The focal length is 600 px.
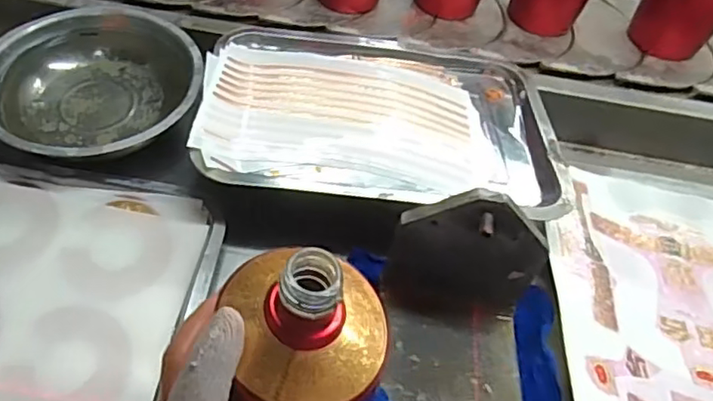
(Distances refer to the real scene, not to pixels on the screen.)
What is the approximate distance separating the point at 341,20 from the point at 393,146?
21.5 cm

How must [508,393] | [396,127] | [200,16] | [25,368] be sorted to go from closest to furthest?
[25,368], [508,393], [396,127], [200,16]

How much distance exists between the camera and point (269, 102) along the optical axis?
506 millimetres

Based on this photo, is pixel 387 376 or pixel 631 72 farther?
pixel 631 72

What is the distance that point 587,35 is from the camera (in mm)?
710

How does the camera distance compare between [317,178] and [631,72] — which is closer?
[317,178]

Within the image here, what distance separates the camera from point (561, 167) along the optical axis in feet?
1.70

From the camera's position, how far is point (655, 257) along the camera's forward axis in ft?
1.78

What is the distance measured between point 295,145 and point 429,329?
0.17 m

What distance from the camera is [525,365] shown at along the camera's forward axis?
0.46 meters

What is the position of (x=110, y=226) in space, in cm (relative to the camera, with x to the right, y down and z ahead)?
(-20.0, 2.1, 46.6)

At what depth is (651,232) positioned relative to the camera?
22.07 inches

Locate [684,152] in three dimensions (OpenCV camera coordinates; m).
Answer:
(0.338, -0.056, 0.686)

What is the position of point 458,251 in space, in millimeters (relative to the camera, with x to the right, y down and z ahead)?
(72, 35, 466)

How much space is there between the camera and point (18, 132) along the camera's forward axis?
0.49 meters

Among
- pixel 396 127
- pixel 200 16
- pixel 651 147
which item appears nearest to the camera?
pixel 396 127

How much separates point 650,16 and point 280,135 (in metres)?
0.47

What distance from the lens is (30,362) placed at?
39.5cm

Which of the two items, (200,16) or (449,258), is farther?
(200,16)

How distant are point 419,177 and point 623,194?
0.19 meters

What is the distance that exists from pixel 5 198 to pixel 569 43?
60.2 centimetres

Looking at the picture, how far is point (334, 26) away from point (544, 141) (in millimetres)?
253

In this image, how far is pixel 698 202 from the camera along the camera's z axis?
593 mm
